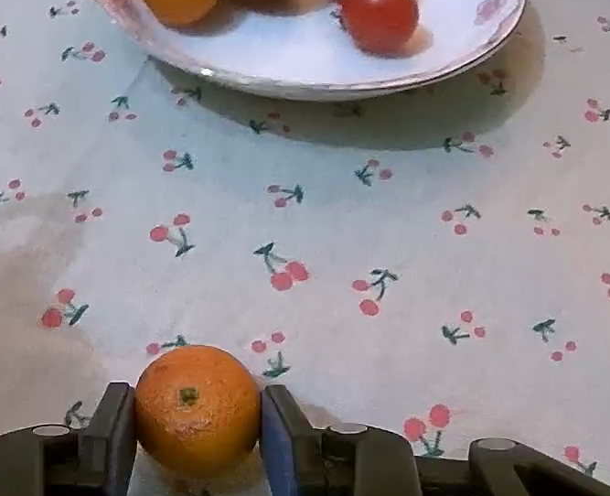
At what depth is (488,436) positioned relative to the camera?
0.19m

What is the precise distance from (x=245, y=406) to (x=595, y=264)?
5.71 inches

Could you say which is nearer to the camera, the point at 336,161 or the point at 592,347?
the point at 592,347

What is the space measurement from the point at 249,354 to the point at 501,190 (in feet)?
0.36

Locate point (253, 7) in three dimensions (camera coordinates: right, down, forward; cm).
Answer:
(-2.0, -10.2, 27.5)

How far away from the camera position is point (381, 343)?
0.20m

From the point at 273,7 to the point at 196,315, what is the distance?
144mm

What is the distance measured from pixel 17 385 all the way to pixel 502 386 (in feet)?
0.47

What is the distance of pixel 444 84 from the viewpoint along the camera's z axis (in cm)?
26.7

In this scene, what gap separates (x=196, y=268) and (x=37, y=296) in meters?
0.05

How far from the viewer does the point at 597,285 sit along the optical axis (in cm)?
21.8

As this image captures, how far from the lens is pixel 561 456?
0.18 meters

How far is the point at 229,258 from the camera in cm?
21.4

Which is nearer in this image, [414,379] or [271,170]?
[414,379]

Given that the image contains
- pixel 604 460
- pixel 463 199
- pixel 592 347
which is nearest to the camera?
pixel 604 460

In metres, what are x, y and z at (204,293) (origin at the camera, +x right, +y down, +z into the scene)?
(-0.031, 0.014, 0.206)

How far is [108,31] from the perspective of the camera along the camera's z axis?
0.27m

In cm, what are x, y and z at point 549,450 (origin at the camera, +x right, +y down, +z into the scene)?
(7.3, 5.9, 18.4)

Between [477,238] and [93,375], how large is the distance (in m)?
0.13

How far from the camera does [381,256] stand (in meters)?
0.22

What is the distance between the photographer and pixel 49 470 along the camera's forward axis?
0.307ft

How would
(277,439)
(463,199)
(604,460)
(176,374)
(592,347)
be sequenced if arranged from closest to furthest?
(277,439)
(176,374)
(604,460)
(592,347)
(463,199)

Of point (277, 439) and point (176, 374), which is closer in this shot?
point (277, 439)
